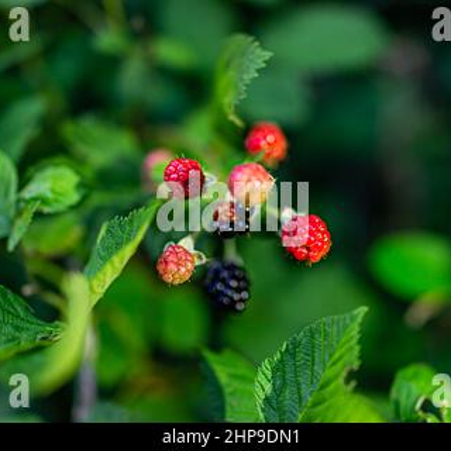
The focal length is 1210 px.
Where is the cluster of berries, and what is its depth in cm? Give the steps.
Location: (236, 217)
Edge pixels: (209, 296), (268, 123)
Size in the image = √((268 − 209)² + (296 − 123)²) = 183 px
True size ≈ 5.2 cm
Distance = focal length × true size / size in the image = 1210 × 5.2 / 183 = 34.4 cm
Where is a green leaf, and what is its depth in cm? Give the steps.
Location: (326, 38)
Edge pixels: (261, 38), (386, 38)
Size in the image = 386 − 261 = 125 px
True size ≈ 5.3 cm
Distance = focal length × true size / size in the image = 1210 × 5.3 / 125 = 51.3 cm
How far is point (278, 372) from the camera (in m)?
0.34
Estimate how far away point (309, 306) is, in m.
0.52
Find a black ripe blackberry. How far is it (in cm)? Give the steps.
Location: (227, 285)
Edge pixels: (213, 261), (241, 310)
Size in the image = √((241 − 213)² + (310 − 261)²) = 56 px
True size ≈ 1.7 cm
Distance = focal length × true size / size in the image = 1210 × 1.7 / 56 = 36.7 cm
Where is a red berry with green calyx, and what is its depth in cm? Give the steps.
Location: (306, 238)
Edge pixels: (285, 223), (326, 254)
Size in the image = √((326 − 285)² + (254 − 223)²) = 51 px
True size ≈ 1.5 cm
Distance = focal length × true size / size in the image = 1210 × 1.5 / 51 = 35.6 cm
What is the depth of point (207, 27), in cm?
50.0
